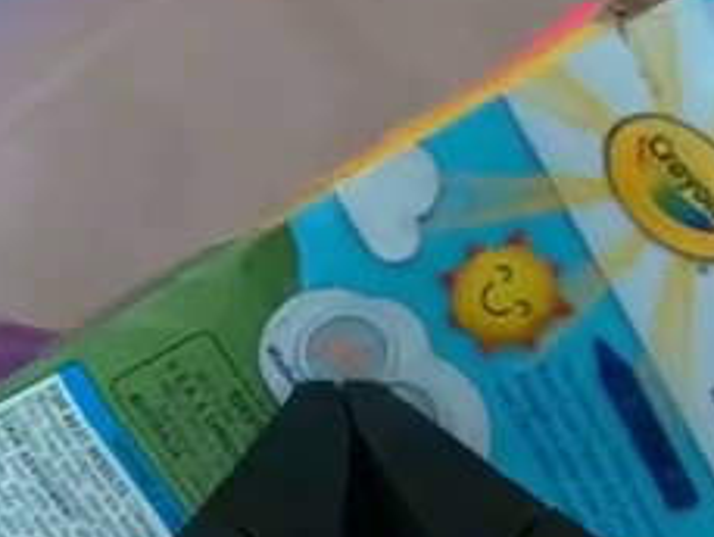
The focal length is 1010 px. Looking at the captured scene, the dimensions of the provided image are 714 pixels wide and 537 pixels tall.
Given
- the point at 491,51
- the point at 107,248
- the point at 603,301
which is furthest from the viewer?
the point at 107,248

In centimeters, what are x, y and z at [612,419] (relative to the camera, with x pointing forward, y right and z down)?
(10.0, 2.4, 1.4)

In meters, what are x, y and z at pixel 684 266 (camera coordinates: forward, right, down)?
(0.098, 0.030, 0.000)

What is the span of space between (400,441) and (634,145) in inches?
1.41

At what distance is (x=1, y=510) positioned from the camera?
0.344 ft

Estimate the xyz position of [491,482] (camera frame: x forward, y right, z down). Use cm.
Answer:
(8.1, 1.0, 1.7)

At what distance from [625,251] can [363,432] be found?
0.030 meters

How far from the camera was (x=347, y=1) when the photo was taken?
6.93 inches

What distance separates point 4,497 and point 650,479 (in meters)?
0.066

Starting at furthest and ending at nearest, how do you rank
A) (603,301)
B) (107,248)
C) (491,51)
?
1. (107,248)
2. (491,51)
3. (603,301)

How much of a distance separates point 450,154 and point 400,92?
0.235 ft

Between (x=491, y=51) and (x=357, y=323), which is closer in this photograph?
(x=357, y=323)

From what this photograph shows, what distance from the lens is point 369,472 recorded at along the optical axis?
0.087m

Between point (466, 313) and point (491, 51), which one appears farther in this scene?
point (491, 51)

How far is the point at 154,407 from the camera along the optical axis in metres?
0.104

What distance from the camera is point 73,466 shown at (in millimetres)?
104

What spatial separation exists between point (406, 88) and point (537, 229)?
7.5cm

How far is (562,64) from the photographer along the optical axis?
99 millimetres

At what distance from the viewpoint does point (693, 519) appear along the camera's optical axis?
3.98 inches

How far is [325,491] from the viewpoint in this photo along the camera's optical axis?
0.257 feet

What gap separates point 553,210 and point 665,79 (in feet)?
0.052

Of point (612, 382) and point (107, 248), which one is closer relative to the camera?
point (612, 382)

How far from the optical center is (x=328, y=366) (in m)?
0.103
